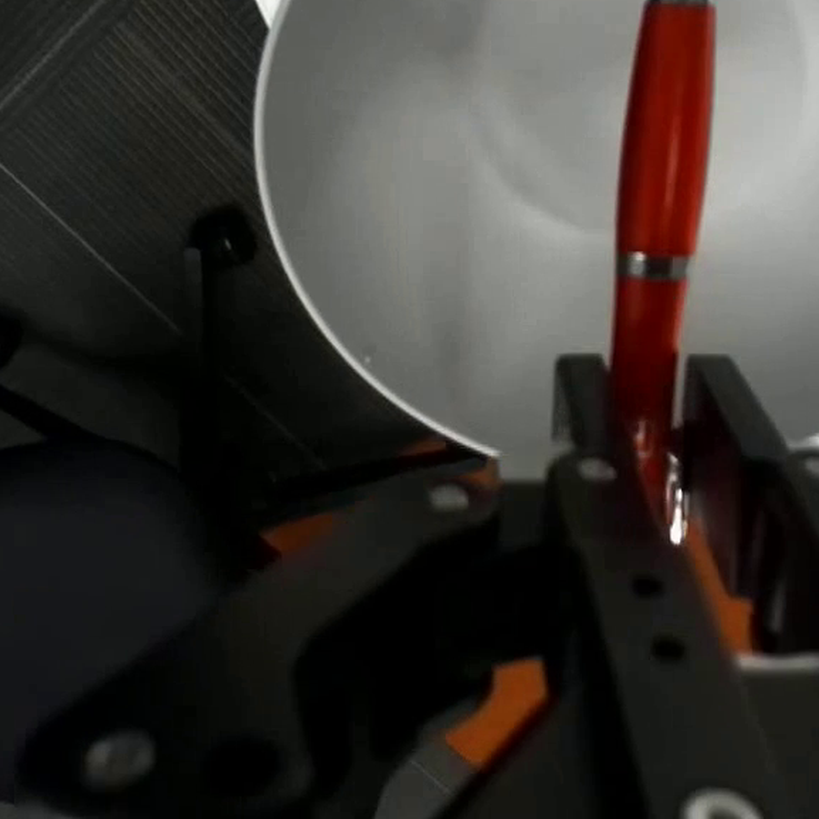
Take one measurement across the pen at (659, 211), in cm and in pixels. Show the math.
True span: about 1.3 cm
Edge pixels: (616, 207), (701, 215)
Span in the image = sqrt((701 - 616)^2 + (215 - 207)^2) = 85 px
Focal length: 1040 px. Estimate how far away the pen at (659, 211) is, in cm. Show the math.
Depth = focal length * true span / span in the image = 1040 * 1.3 / 85 = 15.9 cm
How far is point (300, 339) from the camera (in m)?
1.328
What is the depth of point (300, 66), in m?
0.241
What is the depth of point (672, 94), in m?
0.154
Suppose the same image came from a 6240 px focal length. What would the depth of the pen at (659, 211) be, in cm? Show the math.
Depth = focal length * true span / span in the image = 6240 * 1.3 / 85 = 95.4 cm
